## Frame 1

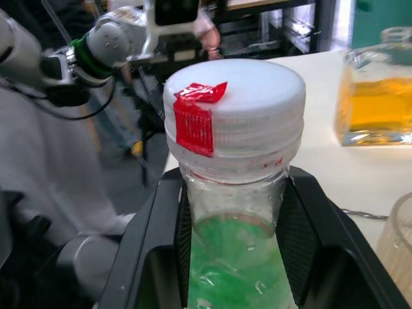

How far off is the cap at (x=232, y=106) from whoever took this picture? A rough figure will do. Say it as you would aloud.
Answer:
Six centimetres
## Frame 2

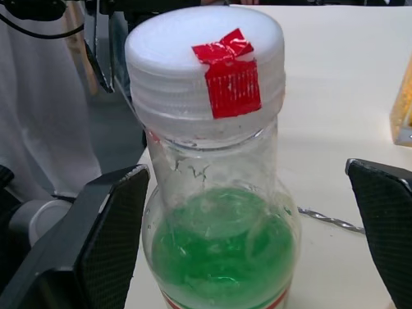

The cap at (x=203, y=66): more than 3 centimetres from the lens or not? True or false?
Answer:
True
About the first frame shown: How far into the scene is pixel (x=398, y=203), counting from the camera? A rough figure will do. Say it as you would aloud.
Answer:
Sixteen centimetres
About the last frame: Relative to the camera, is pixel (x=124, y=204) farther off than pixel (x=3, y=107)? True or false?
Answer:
False
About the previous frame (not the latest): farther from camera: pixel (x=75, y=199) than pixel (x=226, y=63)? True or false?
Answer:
True
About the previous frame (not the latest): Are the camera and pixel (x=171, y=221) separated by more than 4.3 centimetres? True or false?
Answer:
True
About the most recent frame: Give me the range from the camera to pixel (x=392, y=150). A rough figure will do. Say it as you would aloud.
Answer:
Thirty-one centimetres
